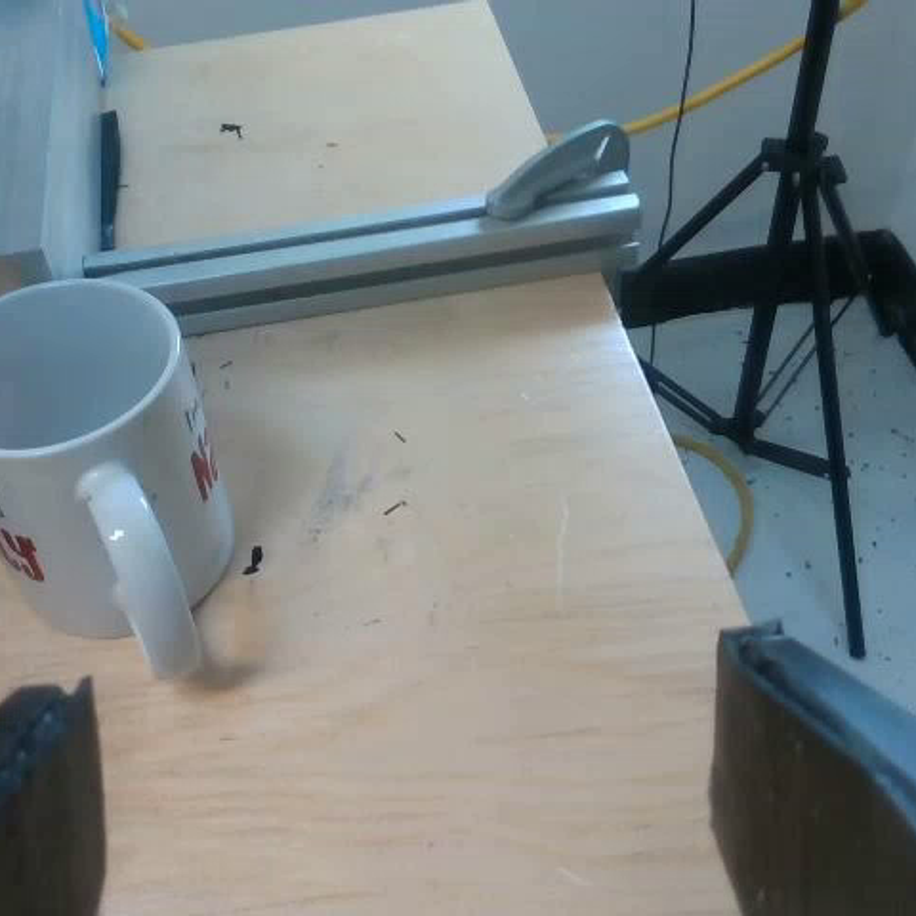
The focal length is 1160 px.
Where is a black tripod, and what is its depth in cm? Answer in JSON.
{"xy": [810, 216], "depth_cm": 113.5}
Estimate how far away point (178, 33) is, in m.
1.092
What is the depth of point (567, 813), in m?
0.345
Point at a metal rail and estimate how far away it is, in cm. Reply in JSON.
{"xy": [378, 249], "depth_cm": 49.0}
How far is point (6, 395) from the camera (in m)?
0.394
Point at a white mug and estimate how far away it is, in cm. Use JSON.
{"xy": [69, 460], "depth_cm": 33.6}
